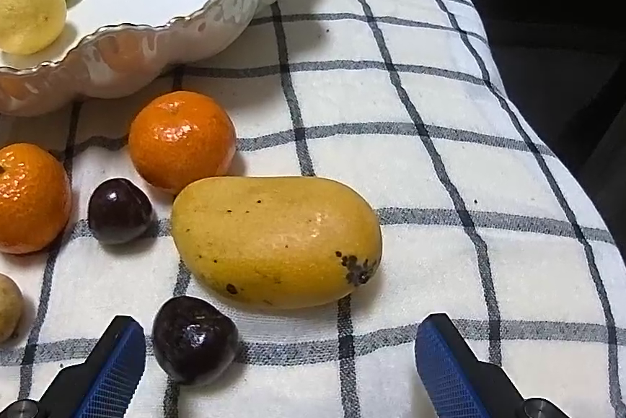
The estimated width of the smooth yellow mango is 4 cm.
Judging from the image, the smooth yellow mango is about 7 cm long.
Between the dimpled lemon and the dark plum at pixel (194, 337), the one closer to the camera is the dark plum.
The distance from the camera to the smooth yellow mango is 14 cm.
